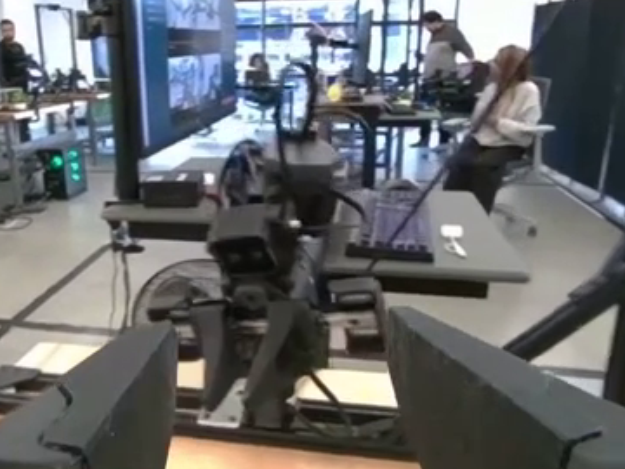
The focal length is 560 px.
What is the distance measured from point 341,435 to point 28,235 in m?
3.74

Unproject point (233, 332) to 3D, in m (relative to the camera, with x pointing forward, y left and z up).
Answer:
(0.418, 0.060, -0.073)

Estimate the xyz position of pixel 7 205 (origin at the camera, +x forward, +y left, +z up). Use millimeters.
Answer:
(4201, 2444, 231)

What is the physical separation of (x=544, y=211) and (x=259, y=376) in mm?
4622

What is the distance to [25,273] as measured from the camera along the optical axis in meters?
3.14

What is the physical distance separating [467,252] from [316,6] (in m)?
4.21

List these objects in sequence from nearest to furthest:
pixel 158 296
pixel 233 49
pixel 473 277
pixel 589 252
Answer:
pixel 473 277
pixel 233 49
pixel 158 296
pixel 589 252

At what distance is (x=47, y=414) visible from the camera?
0.204ft

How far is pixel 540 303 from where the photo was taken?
308.2 cm

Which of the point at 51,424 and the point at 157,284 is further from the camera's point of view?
the point at 157,284

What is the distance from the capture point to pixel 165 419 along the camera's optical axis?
91mm

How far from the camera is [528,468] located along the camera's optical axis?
69 millimetres

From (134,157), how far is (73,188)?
13.211 ft

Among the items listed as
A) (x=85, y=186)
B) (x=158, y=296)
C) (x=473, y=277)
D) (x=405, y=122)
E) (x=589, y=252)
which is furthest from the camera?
(x=85, y=186)

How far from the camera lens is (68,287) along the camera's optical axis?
9.832 ft

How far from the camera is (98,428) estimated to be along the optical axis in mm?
60

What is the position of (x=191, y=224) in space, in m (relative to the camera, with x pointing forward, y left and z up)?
(1.038, 0.228, 0.018)

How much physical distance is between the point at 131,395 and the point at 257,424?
619 millimetres

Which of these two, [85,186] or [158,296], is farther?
[85,186]

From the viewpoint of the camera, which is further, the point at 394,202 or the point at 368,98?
the point at 368,98

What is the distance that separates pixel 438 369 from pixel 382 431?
2.018ft

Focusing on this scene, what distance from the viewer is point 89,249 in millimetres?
3564

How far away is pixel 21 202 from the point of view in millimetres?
4210
